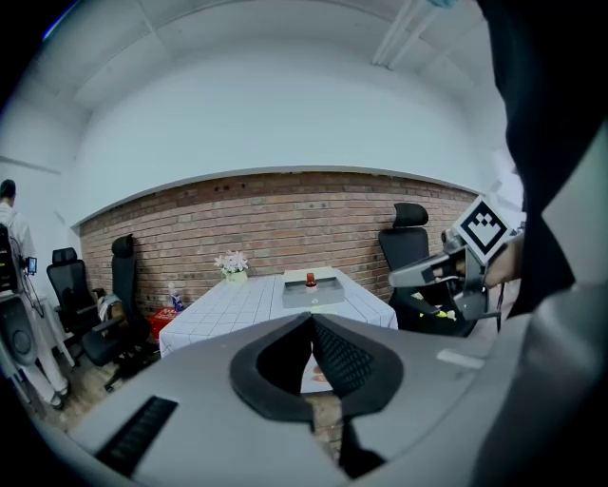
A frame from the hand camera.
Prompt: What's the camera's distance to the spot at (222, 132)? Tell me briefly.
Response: Estimated at 70.3 centimetres.

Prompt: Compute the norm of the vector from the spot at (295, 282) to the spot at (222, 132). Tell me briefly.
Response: About 100.7 centimetres.

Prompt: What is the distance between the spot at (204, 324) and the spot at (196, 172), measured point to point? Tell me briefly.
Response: Around 84.5 centimetres, point to point.

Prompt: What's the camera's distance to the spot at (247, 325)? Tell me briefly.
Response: I'd say 40.5 centimetres.

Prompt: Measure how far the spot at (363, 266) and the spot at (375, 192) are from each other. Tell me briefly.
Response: Close to 58.3 centimetres.

